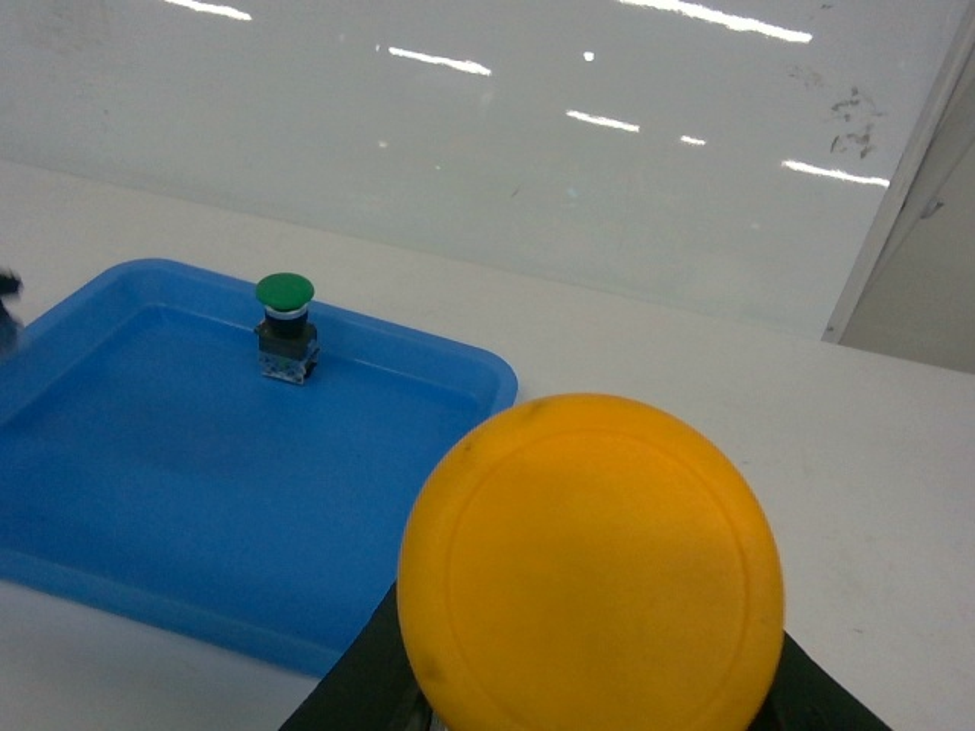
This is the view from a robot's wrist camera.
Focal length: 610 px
Kindly provide the distance between the green button at <285, 290> and the shallow blue plastic tray at <188, 494>. Use inches. Number only.
Answer:
5.5
Which is farther from the spot the photo was taken from, the shallow blue plastic tray or the yellow button at <590, 577>?
Answer:
shallow blue plastic tray
Could you tell me the width of the green button at <285, 290>? Use inches. Number only.
Answer:
1.4
From where this photo was taken, how far away is the green button at <285, 290>? Use inches. Number only.
Answer:
15.7
